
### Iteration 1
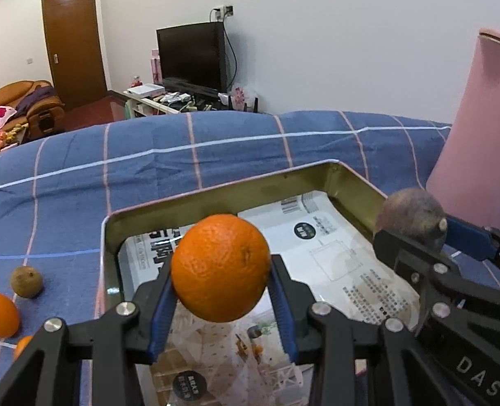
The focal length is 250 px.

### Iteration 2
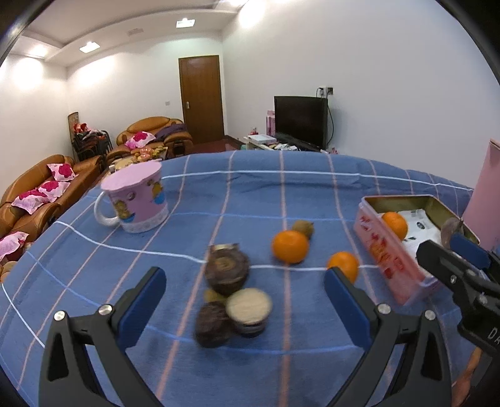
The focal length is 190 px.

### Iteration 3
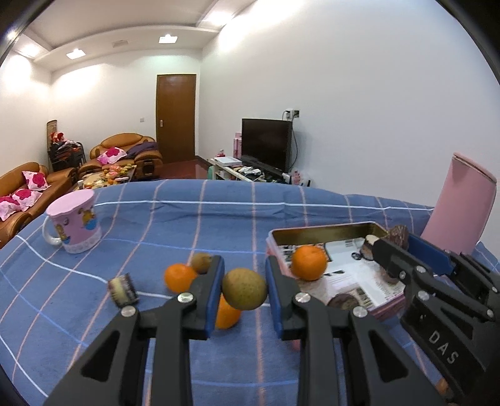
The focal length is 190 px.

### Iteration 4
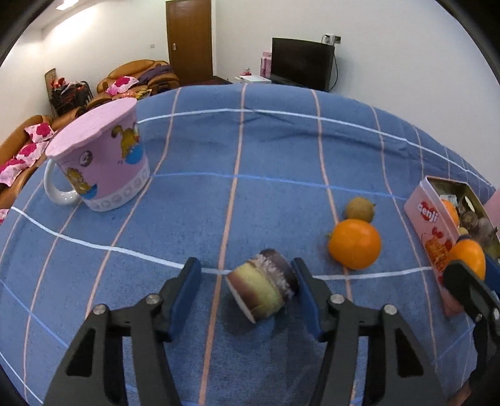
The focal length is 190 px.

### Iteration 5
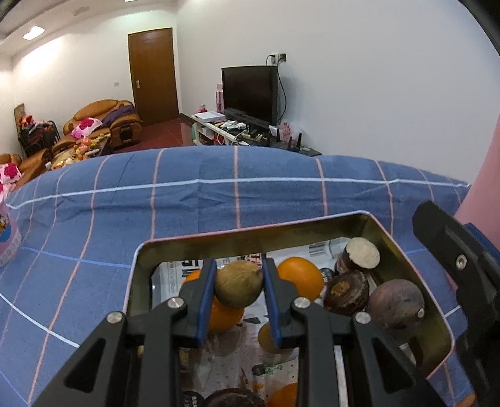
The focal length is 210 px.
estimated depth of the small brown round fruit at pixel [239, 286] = 9.6 cm.
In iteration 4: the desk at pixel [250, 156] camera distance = 19.0 cm.
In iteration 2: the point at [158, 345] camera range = 12.1 cm.
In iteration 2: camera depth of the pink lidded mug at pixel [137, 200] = 23.2 cm.
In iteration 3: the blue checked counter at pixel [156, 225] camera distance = 30.4 cm.
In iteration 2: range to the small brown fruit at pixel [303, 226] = 22.2 cm.
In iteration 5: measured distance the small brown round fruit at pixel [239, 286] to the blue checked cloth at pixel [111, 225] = 18.0 cm.
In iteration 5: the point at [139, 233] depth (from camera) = 18.8 cm.
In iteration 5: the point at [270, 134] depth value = 134.2 cm.
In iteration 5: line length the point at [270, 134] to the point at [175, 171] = 123.8 cm.
